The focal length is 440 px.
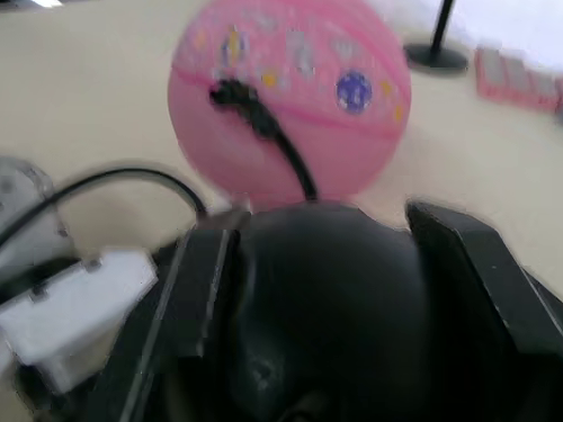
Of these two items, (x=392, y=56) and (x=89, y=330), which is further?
(x=392, y=56)

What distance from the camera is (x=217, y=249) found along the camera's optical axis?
0.072 meters

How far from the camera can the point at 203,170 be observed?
29.5 centimetres

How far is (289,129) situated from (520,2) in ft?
2.025

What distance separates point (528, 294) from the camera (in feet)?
0.202

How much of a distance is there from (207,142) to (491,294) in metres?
0.231

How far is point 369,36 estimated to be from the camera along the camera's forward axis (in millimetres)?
262

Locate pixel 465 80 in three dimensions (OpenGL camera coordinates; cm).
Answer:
(24.7, 17.5, -57.4)

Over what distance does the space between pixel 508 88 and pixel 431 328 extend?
1.832 feet

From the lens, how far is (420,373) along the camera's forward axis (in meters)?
0.062

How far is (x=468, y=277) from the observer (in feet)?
0.215

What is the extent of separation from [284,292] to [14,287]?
0.570ft

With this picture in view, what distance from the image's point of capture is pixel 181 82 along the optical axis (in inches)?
10.68

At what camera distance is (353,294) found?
0.066 m

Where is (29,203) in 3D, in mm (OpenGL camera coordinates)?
(-121, 4, -212)

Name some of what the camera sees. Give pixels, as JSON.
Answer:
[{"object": "black T-handle", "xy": [321, 319]}]

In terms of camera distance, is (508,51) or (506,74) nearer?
(506,74)

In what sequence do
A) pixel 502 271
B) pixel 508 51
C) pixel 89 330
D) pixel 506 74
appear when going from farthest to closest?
pixel 508 51, pixel 506 74, pixel 89 330, pixel 502 271
